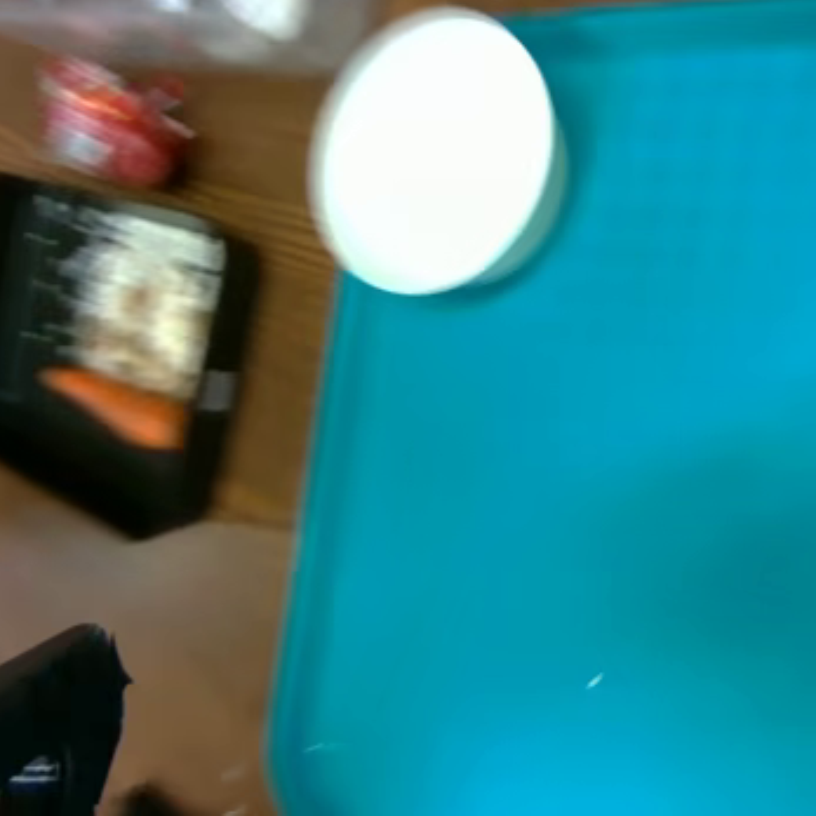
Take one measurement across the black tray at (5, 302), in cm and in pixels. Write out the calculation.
Physical span ~ 19.0 cm
Edges: (65, 497), (129, 203)
Apparent span = sqrt((129 - 65)**2 + (497 - 203)**2) = 301 px
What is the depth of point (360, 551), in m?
0.39
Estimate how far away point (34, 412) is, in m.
0.53
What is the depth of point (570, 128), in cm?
33.8
